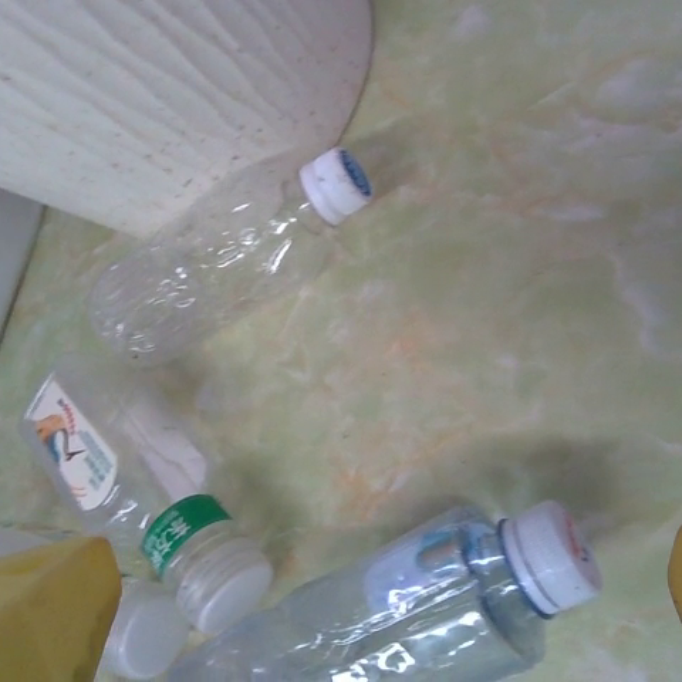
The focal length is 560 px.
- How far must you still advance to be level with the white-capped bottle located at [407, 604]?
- About 0.056 m, forward only.
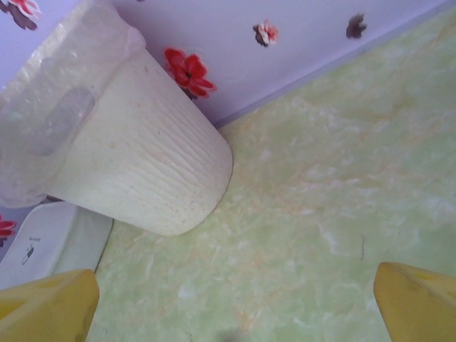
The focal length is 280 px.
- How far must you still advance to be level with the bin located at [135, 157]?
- About 0.240 m, forward only.
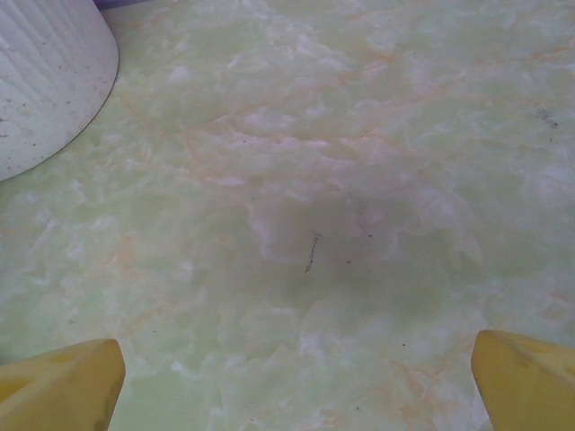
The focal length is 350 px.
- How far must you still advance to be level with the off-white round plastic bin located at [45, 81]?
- About 0.200 m, forward only.
